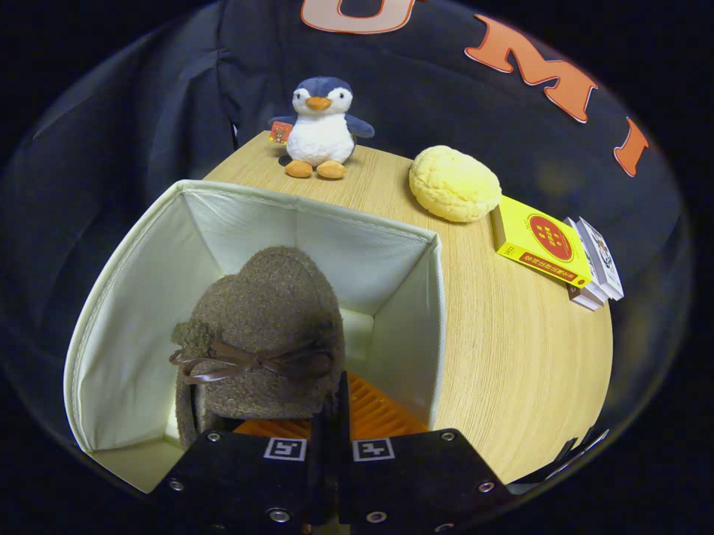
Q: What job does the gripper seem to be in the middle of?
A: Handling a hat at a storage bin
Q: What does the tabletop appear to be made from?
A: It appears to be made of light-coloured wood.
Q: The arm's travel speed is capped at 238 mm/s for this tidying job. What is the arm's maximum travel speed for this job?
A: The arm's travel speed is capped at 238 mm/s.
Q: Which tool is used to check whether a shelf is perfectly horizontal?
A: A spirit level
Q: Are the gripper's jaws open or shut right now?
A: The gripper looks closed, or nearly so.
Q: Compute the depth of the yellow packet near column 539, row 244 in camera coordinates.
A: 388 mm
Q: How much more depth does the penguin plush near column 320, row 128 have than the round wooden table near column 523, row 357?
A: 60 mm
